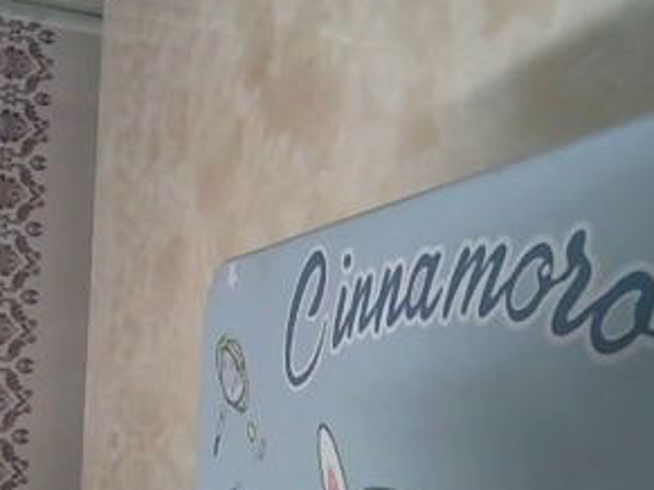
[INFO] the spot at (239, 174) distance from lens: 0.41m
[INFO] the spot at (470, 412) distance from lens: 0.11m
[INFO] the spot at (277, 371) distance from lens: 0.16m
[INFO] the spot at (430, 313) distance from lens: 0.12m
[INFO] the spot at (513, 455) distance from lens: 0.11m
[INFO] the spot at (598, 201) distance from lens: 0.10m
